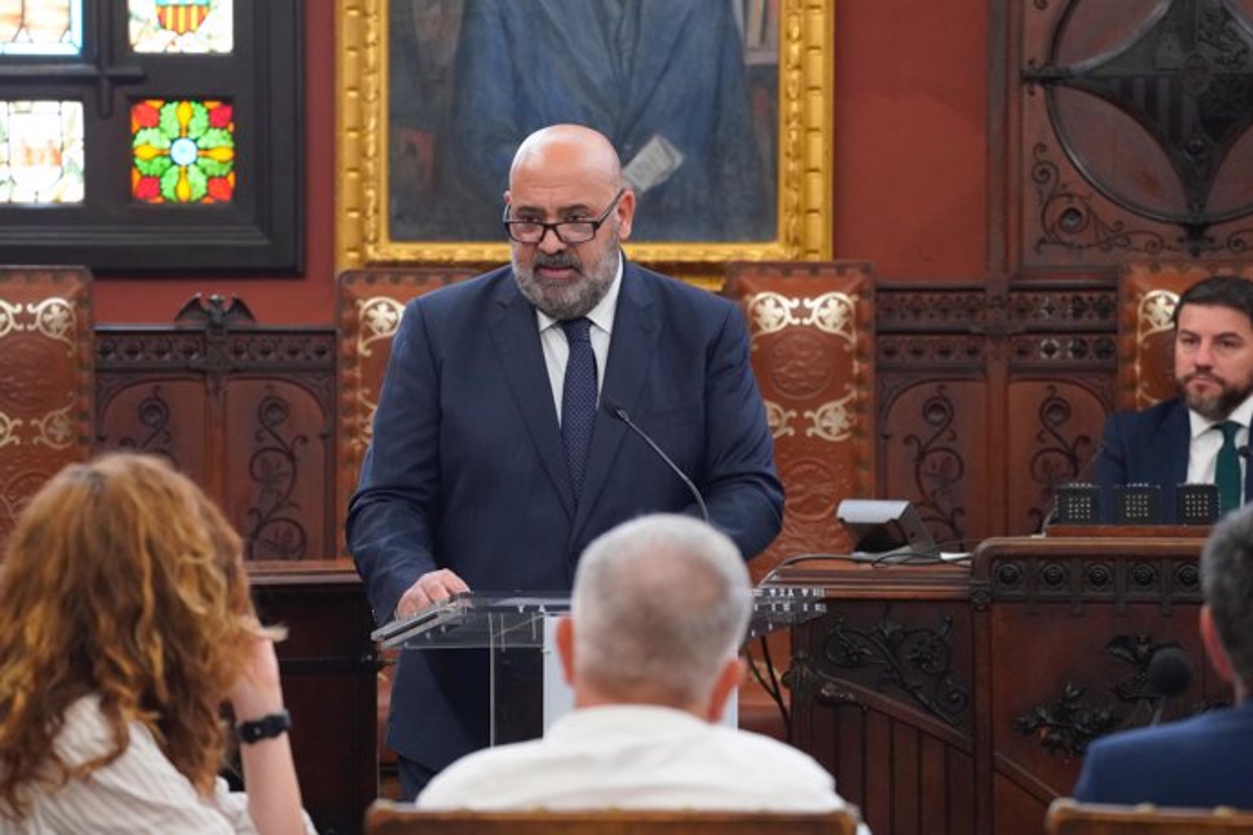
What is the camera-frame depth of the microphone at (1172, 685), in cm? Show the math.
Opposite edges: (1154, 652), (1160, 723)
Actual span across the line of sight ~ 9.5 cm
Span in pixels = sqrt((1160 - 1154)**2 + (723 - 652)**2) = 71 px
Focal length ~ 3870 px
Distance from the camera = focal length * actual span / span in pixels = 3870 * 9.5 / 71 = 517.8 cm
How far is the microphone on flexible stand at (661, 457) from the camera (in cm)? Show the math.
Opposite edges: (611, 404), (711, 520)
Actual span across the line of sight ~ 25.3 cm
Span in pixels = sqrt((711 - 611)**2 + (520 - 404)**2) = 153 px
Distance from the camera = focal length * actual span / span in pixels = 3870 * 25.3 / 153 = 639.9 cm
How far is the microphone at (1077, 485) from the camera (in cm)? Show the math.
Opposite edges: (1103, 444), (1039, 531)
Actual span across the line of sight ~ 23.2 cm
Span in pixels = sqrt((1103 - 1039)**2 + (531 - 444)**2) = 108 px
Distance from the camera = focal length * actual span / span in pixels = 3870 * 23.2 / 108 = 831.3 cm
